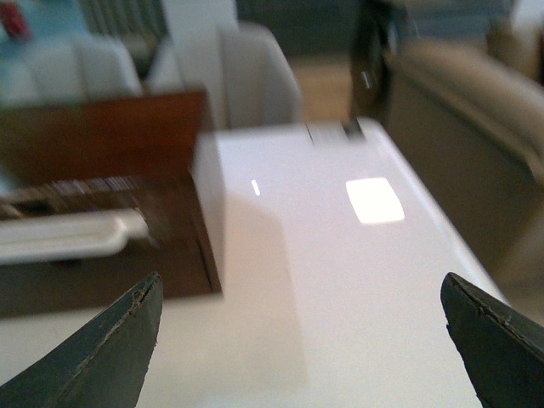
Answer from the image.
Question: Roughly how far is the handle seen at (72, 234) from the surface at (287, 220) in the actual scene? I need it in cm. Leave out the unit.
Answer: 33.8

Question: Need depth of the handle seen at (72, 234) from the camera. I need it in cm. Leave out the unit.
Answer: 34.6

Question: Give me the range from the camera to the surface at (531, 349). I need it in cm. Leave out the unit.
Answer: 7.0

